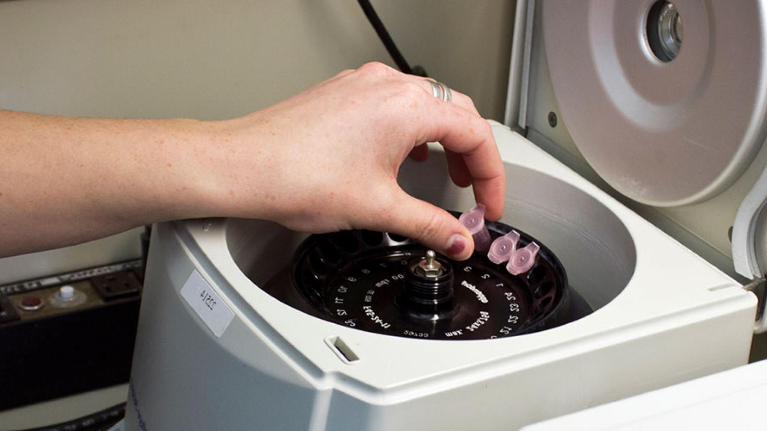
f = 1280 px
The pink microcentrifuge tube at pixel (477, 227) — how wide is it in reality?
0.009 meters.
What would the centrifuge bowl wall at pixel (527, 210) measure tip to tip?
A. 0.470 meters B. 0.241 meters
B.
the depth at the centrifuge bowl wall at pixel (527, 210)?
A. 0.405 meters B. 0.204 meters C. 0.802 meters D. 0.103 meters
C.
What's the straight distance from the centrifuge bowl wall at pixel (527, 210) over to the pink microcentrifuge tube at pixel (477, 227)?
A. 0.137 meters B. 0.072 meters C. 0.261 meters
B.
